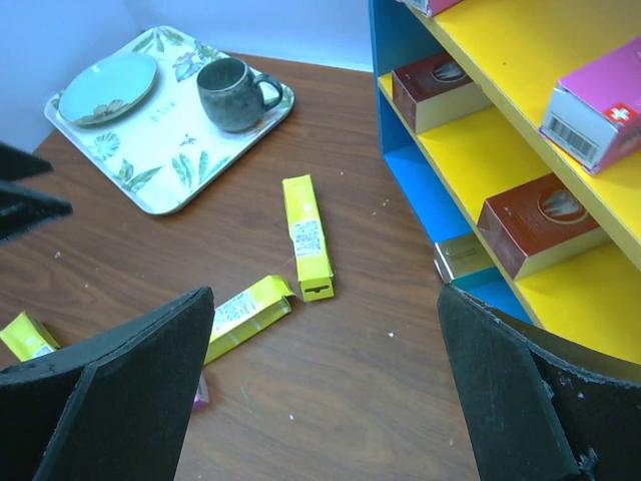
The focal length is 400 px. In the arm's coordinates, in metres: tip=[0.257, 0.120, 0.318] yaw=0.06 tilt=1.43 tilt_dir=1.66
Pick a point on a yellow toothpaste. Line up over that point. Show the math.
Yellow toothpaste: pixel (261, 305)
Where the gripper would land: (380, 416)
Gap right in the picture ≈ -0.125 m
Gap up in the picture ≈ 0.116 m
Picture right, in the arm's axes = (cos(yaw), sin(yaw)) = (cos(0.06), sin(0.06)) = (0.998, 0.060)
Picture up, in the arm's axes = (-sin(yaw), cos(yaw)) = (-0.060, 0.998)
Move = gap right × picture right + gap up × picture up = -0.125 × (0.998, 0.060) + 0.116 × (-0.060, 0.998) = (-0.132, 0.108) m
Goal = tip + move = (0.257, 0.120) + (-0.132, 0.108) = (0.125, 0.228) m
Distance to move = √((-0.132)² + 0.108²) = 0.171 m
Lined up already (within 0.02 m)? 0.171 ≥ 0.02, so no
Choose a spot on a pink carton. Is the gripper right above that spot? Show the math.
Pink carton: pixel (593, 115)
Where the gripper would land: (380, 416)
Gap right in the picture ≈ 0.119 m
Gap up in the picture ≈ 0.076 m
Picture right, in the arm's axes = (cos(yaw), sin(yaw)) = (cos(0.06), sin(0.06)) = (0.998, 0.060)
Picture up, in the arm's axes = (-sin(yaw), cos(yaw)) = (-0.060, 0.998)
Move = gap right × picture right + gap up × picture up = 0.119 × (0.998, 0.060) + 0.076 × (-0.060, 0.998) = (0.114, 0.083) m
Goal = tip + move = (0.257, 0.120) + (0.114, 0.083) = (0.371, 0.203) m
Distance to move = √(0.114² + 0.083²) = 0.141 m
Lined up (within 0.02 m)? 0.141 ≥ 0.02, so no
